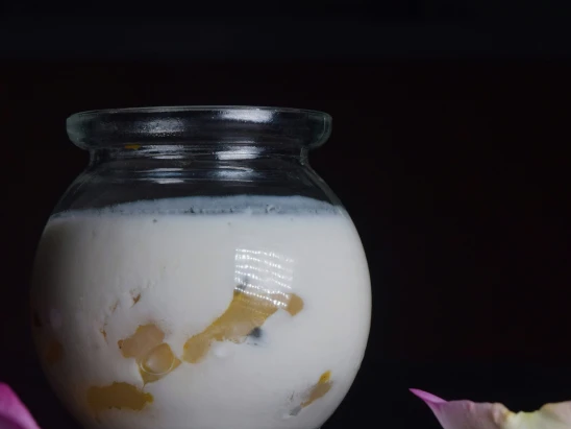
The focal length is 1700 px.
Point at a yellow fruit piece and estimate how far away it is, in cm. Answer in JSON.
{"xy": [239, 320], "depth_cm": 36.1}
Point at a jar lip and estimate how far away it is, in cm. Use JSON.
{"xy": [200, 126], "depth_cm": 37.4}
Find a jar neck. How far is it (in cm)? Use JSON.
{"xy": [198, 153], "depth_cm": 38.0}
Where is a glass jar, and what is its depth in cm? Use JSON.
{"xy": [200, 279], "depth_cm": 35.9}
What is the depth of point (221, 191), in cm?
37.5
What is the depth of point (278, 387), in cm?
36.5
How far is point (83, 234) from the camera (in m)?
0.37
